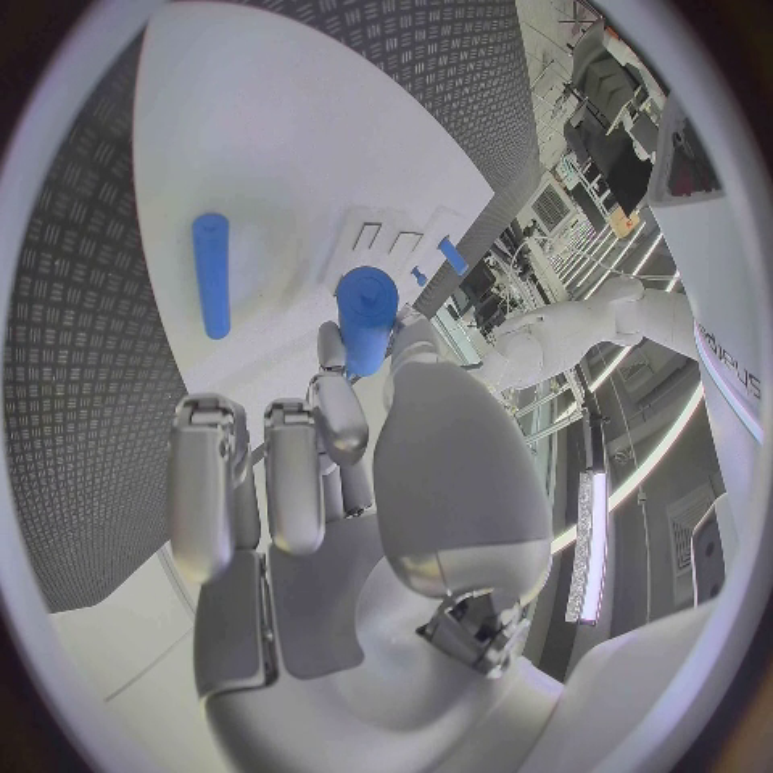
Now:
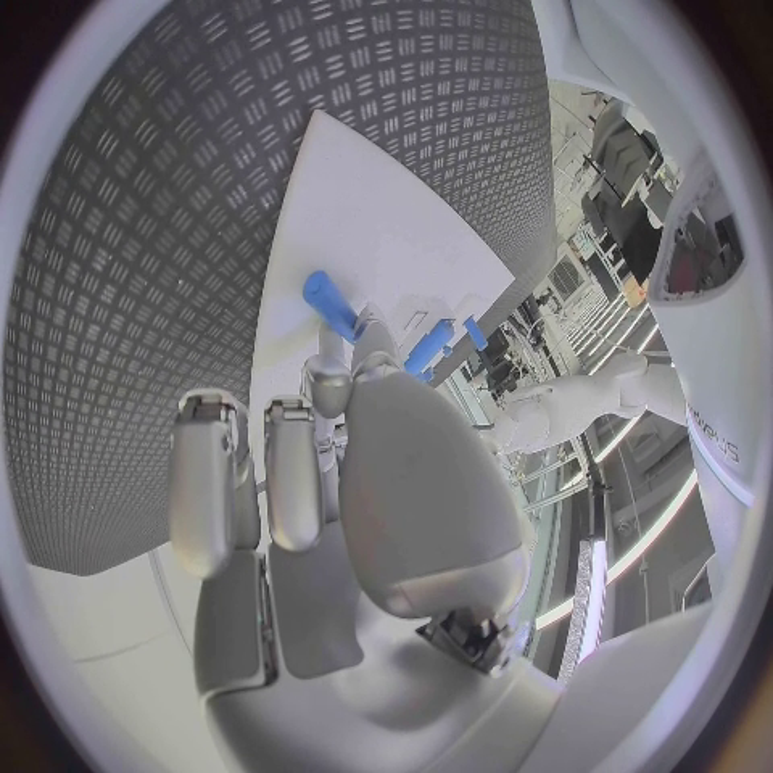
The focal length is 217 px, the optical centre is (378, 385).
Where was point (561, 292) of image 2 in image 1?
[546, 222]
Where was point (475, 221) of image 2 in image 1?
[434, 103]
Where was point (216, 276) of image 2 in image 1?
[89, 232]
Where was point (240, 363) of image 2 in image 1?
[154, 329]
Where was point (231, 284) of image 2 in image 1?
[107, 235]
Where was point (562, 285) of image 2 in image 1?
[547, 216]
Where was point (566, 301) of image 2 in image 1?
[551, 232]
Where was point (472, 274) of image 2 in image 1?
[441, 179]
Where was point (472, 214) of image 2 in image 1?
[427, 92]
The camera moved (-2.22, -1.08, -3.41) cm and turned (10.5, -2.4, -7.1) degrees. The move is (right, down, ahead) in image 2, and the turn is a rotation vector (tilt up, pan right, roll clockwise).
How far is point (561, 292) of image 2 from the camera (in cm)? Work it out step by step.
In image 1: (546, 222)
Lens distortion: too large to triangulate
Depth ≈ 185.7 cm
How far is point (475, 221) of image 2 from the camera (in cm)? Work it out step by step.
In image 1: (434, 103)
Lens distortion: too large to triangulate
Depth ≈ 13.8 cm
